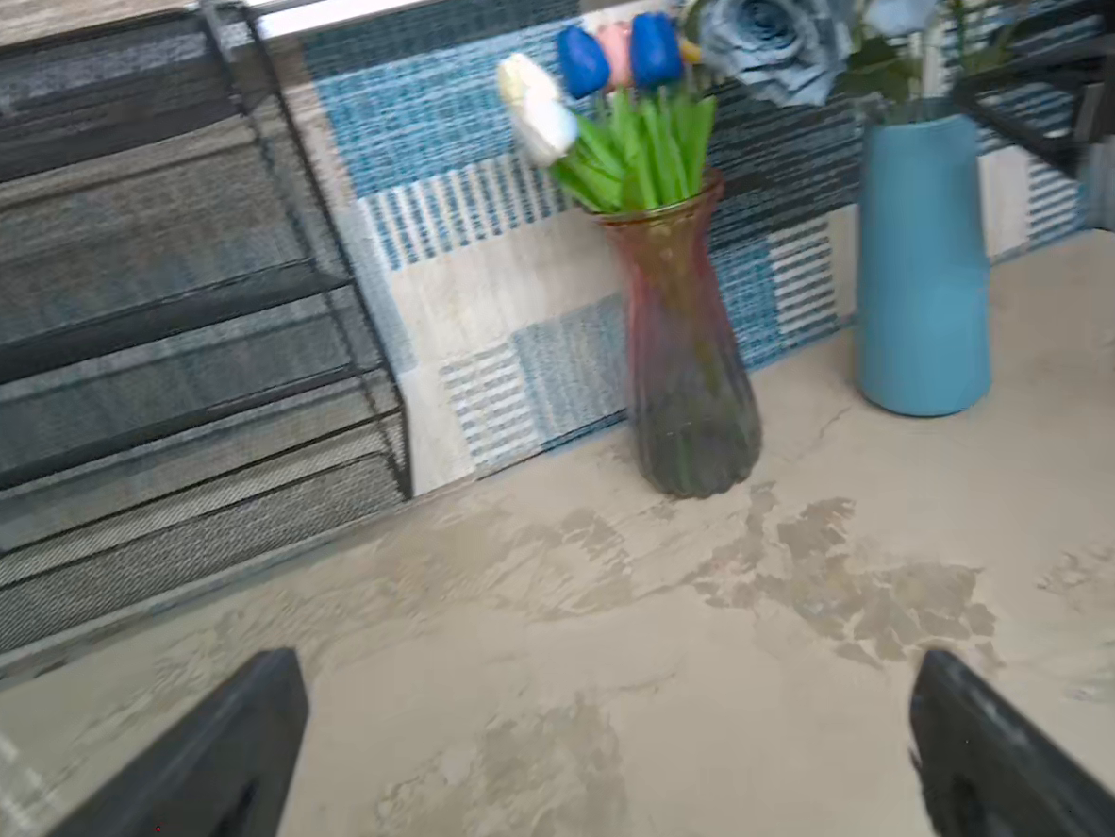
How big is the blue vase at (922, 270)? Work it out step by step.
True size ≈ 21.9 cm
Opposite edges: (919, 103), (925, 415)
Apparent size = √((925 - 919)² + (415 - 103)²) = 312 px
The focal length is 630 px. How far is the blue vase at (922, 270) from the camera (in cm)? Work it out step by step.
Depth = focal length × true size / apparent size = 630 × 21.9 / 312 = 44.2 cm
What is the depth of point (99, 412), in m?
0.47
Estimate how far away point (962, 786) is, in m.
0.08
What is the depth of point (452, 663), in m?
0.40
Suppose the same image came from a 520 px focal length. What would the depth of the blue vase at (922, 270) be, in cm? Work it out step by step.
Depth = focal length × true size / apparent size = 520 × 21.9 / 312 = 36.5 cm
